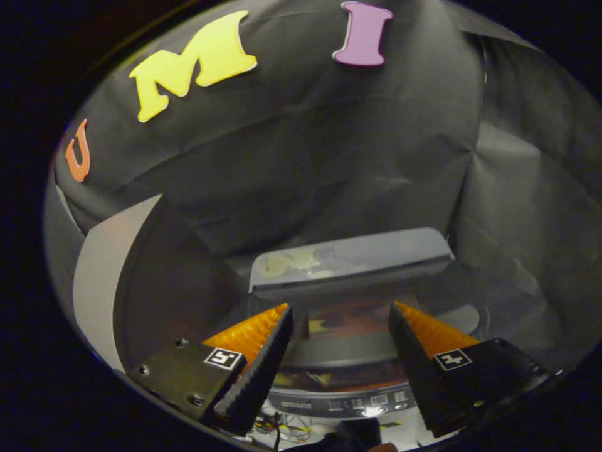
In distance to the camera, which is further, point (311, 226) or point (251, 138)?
point (311, 226)

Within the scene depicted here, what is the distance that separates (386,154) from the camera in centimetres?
47.2

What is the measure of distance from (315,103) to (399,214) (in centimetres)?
44.9

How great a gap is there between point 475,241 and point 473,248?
0.111 ft

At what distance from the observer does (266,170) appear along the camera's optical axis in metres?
0.504

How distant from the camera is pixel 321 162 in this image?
49.5cm

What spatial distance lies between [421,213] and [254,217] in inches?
20.79

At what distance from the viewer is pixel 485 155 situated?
14.16 inches

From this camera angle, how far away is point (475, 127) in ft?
1.117

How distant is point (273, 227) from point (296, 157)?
0.275m

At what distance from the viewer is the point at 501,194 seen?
0.341 m

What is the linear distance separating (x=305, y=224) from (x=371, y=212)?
8.36 inches

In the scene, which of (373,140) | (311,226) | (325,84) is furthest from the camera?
(311,226)

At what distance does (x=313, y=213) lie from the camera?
2.031 feet

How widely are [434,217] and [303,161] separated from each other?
1.510 ft

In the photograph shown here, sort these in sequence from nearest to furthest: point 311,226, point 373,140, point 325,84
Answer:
point 325,84 → point 373,140 → point 311,226

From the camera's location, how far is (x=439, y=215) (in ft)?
1.790

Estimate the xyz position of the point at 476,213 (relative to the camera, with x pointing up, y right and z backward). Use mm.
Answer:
(50, 538, -454)

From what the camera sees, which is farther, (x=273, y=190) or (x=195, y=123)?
(x=273, y=190)

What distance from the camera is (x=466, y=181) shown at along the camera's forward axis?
0.461m

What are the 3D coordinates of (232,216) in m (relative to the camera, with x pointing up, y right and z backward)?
(0.034, -0.215, -0.609)

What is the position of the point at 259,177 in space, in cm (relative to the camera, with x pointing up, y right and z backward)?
(14.4, -11.4, -52.0)
